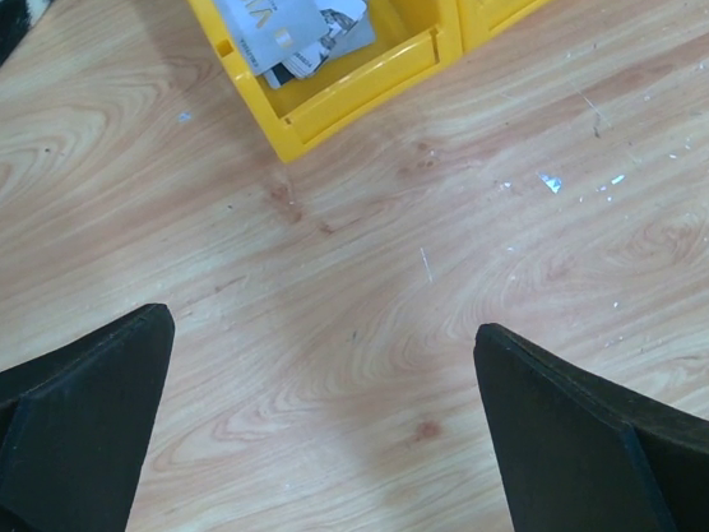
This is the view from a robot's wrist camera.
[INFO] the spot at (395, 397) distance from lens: 0.348 m
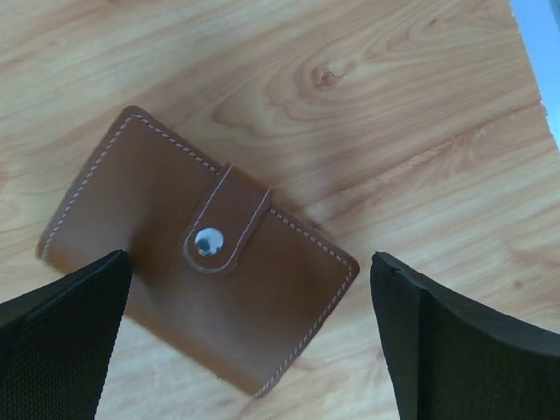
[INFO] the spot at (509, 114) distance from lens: 0.181 m
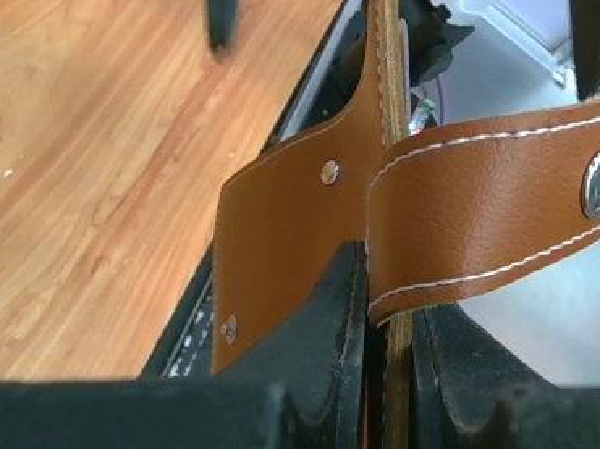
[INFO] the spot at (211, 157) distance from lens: 0.561 m
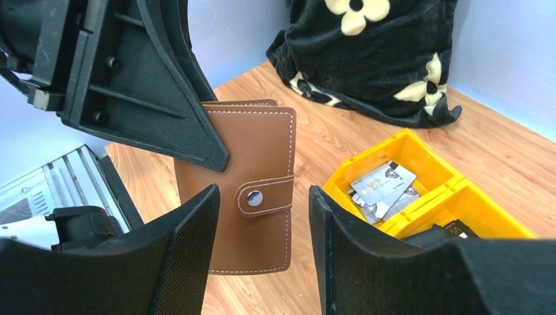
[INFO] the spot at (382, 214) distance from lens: 0.462 m
